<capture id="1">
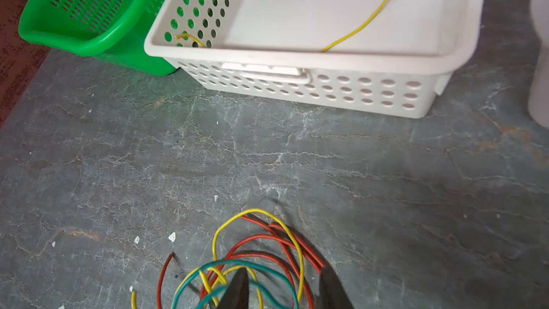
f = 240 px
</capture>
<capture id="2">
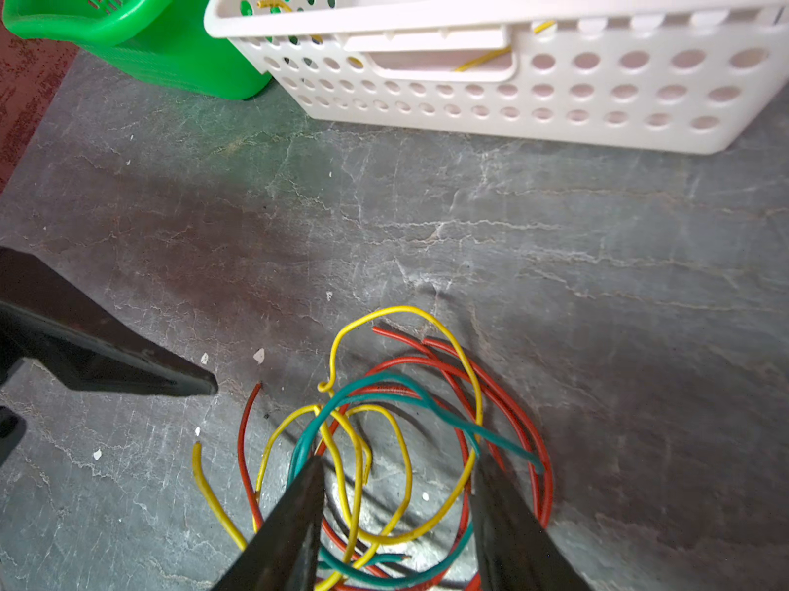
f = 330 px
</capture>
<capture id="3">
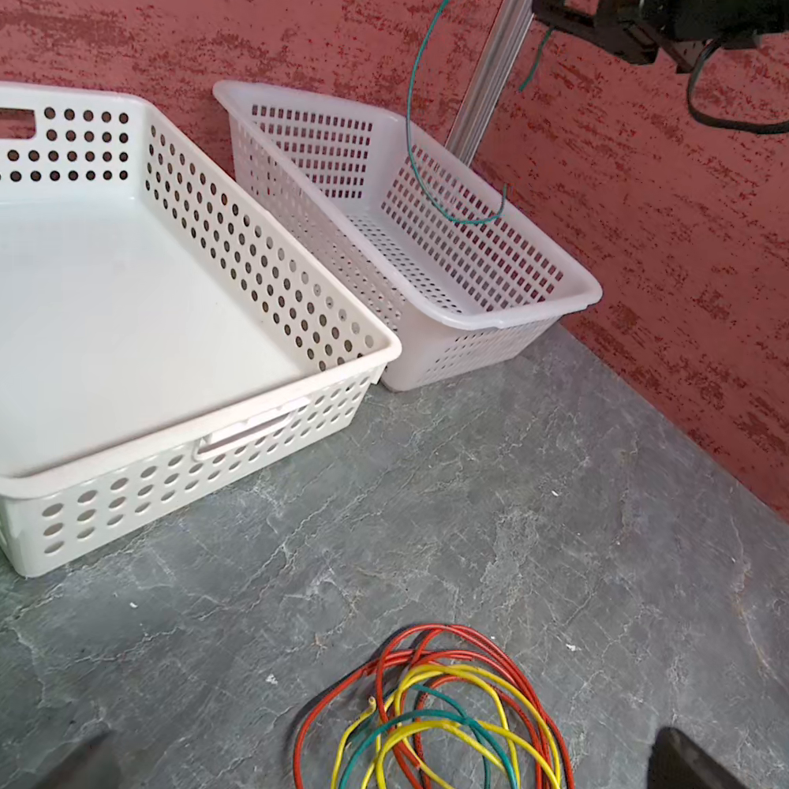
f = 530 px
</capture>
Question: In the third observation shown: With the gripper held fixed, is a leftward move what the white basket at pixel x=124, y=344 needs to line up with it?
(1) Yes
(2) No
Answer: 2

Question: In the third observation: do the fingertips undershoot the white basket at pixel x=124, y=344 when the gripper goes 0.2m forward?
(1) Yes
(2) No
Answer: 1

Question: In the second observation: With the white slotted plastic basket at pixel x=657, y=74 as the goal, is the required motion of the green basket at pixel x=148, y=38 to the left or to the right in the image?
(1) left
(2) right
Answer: 2

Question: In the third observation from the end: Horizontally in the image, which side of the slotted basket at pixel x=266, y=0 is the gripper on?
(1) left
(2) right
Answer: 2

